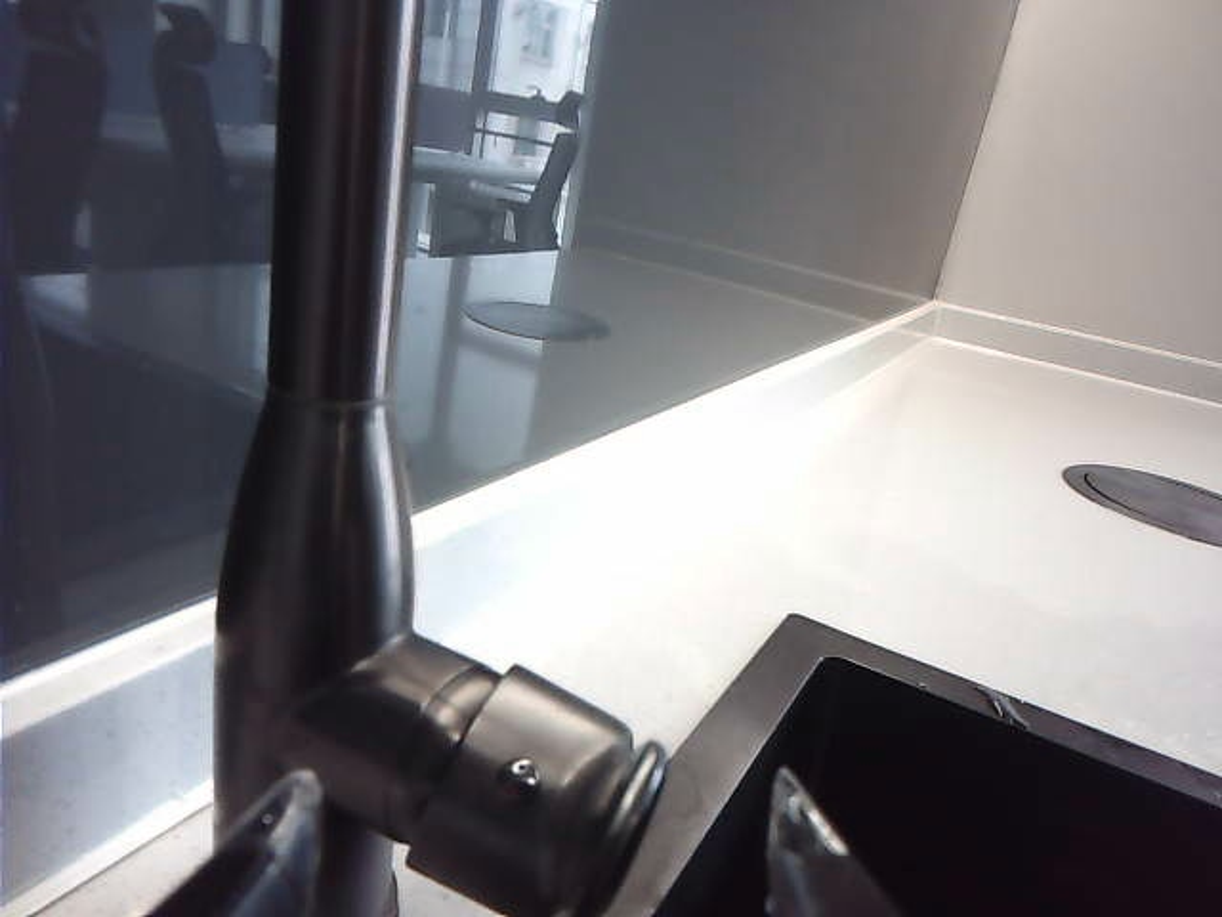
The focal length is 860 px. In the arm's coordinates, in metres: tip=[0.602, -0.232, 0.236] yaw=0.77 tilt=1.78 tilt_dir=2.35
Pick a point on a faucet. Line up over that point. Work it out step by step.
Faucet: at (520, 791)
Spot straight below the gripper: below the picture
Gap right in the picture ≈ -0.008 m
Gap up in the picture ≈ 0.058 m
Picture right, in the arm's axes = (cos(yaw), sin(yaw)) = (cos(0.77), sin(0.77)) = (0.718, 0.696)
Picture up, in the arm's axes = (-sin(yaw), cos(yaw)) = (-0.696, 0.718)
Move = gap right · picture right + gap up · picture up = -0.008 · (0.718, 0.696) + 0.058 · (-0.696, 0.718) = (-0.046, 0.036) m
New position = tip + move = (0.602, -0.232) + (-0.046, 0.036) = (0.556, -0.196) m
Length of the move = √((-0.046)² + 0.036²) = 0.058 m
Lined up before the move (within 0.02 m)? 0.058 ≥ 0.02, so no
